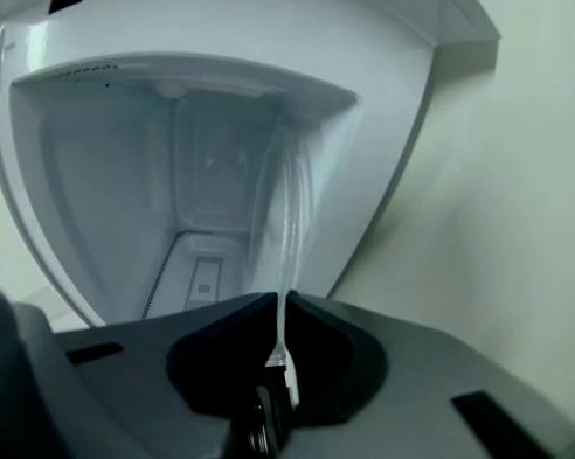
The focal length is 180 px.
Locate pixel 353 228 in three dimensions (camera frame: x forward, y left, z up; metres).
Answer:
(0.098, -0.038, 0.000)

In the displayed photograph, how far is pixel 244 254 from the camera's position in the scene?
0.369 meters

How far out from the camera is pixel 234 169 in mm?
320

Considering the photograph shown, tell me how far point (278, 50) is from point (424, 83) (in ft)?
0.252

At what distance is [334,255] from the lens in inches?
4.74

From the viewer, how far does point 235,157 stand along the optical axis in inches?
11.99

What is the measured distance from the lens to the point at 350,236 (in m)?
0.101

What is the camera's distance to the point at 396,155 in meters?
0.073

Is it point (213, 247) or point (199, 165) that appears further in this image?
point (213, 247)

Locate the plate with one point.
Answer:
(292, 201)

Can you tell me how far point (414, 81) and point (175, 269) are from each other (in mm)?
398

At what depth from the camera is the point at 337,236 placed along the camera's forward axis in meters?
0.105

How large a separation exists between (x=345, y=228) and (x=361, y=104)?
0.063m

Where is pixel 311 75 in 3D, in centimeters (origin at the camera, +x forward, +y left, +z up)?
(6.2, -1.2, 6.9)

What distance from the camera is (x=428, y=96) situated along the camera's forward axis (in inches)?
2.38

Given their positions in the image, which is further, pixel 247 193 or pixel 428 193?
pixel 247 193

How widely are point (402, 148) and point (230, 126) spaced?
28.4 centimetres

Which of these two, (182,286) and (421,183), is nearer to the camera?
(421,183)
